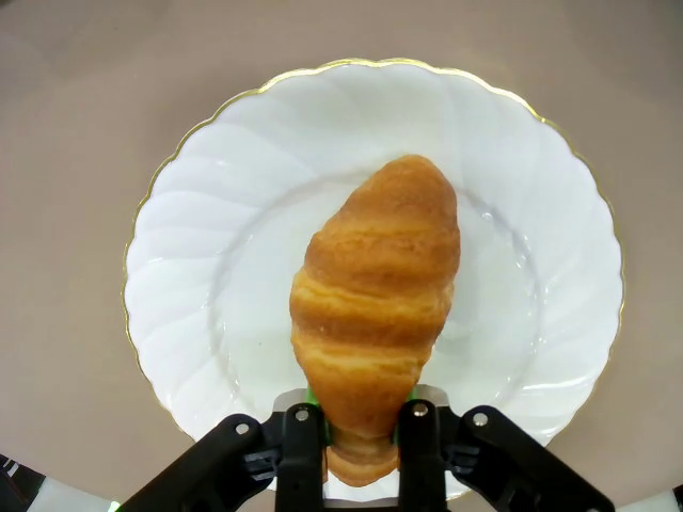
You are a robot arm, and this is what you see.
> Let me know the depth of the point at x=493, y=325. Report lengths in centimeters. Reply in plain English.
The point at x=493, y=325 sits 15.3 centimeters from the camera.
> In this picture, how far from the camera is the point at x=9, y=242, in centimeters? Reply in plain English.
The distance from the camera to the point at x=9, y=242 is 16.2 centimeters.
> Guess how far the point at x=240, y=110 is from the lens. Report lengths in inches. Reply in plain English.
The distance between the lens and the point at x=240, y=110 is 4.8 inches.
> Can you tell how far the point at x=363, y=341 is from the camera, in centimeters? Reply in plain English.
The point at x=363, y=341 is at a depth of 11.0 centimeters.
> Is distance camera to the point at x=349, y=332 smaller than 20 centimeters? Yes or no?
yes
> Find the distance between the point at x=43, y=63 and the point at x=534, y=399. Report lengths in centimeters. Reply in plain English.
Between the point at x=43, y=63 and the point at x=534, y=399, the distance is 28.8 centimeters.
